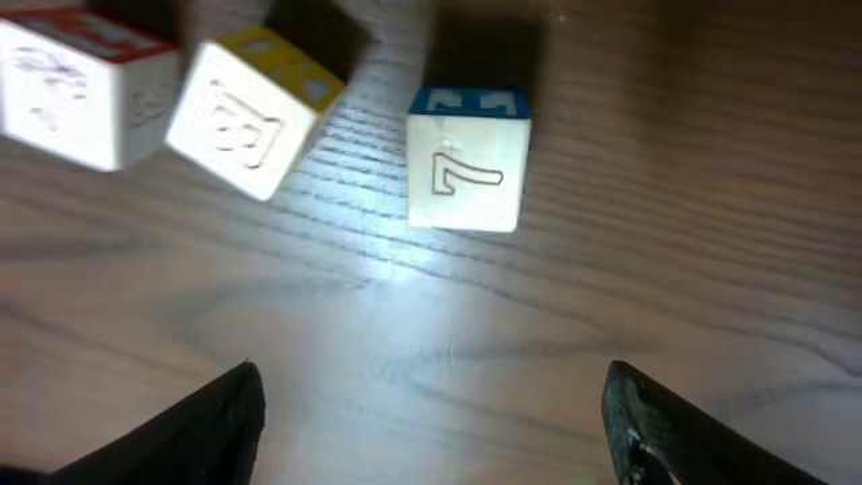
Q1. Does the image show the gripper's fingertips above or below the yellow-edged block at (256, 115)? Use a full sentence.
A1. In the image, the gripper's fingertips are below the yellow-edged block at (256, 115).

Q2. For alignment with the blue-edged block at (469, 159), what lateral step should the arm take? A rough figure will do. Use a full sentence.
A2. To be in line with the blue-edged block at (469, 159), the fingertips should slide 1 cm to the right.

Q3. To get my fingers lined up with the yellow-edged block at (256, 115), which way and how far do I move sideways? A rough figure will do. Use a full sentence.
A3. Taken left-right from the claw, the yellow-edged block at (256, 115) is located 4 cm to the left.

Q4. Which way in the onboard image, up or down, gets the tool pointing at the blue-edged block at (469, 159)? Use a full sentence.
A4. In this camera frame, the fingers aim at the blue-edged block at (469, 159) once they move up.

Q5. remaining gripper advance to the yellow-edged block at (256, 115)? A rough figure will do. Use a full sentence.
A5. Along the gripper's pointing direction, the yellow-edged block at (256, 115) lies ahead of the fingertips by 3 cm.

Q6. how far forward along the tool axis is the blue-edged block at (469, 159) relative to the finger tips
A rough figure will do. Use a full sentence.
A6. The blue-edged block at (469, 159) lies ahead of the gripper tips, along the gripper axis, by 3 cm.

